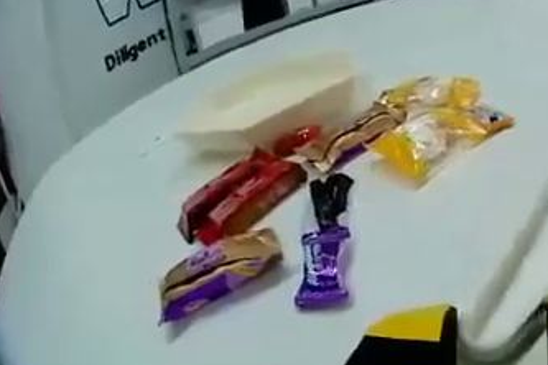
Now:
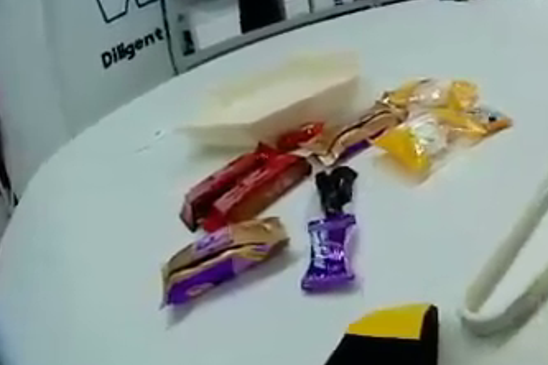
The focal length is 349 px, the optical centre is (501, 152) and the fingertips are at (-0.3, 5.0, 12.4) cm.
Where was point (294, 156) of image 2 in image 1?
[288, 162]
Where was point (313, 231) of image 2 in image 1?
[307, 244]
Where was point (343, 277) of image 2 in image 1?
[336, 293]
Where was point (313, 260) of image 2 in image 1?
[306, 276]
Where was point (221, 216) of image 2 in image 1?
[216, 227]
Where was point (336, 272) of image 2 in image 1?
[330, 288]
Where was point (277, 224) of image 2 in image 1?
[271, 236]
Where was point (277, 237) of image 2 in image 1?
[271, 251]
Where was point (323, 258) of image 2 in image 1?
[316, 275]
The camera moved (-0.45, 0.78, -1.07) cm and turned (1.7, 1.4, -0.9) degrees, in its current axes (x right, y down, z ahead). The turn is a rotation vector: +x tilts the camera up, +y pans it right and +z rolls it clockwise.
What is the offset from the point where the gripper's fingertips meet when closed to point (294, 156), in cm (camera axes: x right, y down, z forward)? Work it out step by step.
In image 1: (288, 162)
Lens distortion: too large to triangulate
Depth by eye ≈ 20.7 cm
Right of the camera ≈ -14.1 cm
Down from the camera ≈ 0.3 cm
From the fingertips = (right, down, depth) - fingertips = (-14.1, 0.3, 20.7) - (-0.3, 5.0, 12.4) = (-13.8, -4.7, 8.3) cm
If I closed now, would that point be between the fingertips? no
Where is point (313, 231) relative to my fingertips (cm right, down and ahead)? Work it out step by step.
In image 1: (307, 244)
Lens distortion: too large to triangulate
Depth by eye ≈ 15.2 cm
Right of the camera ≈ -9.3 cm
Down from the camera ≈ 3.9 cm
From the fingertips = (right, down, depth) - fingertips = (-9.3, 3.9, 15.2) - (-0.3, 5.0, 12.4) = (-9.0, -1.1, 2.8) cm
If I closed now, would that point be between the fingertips? no
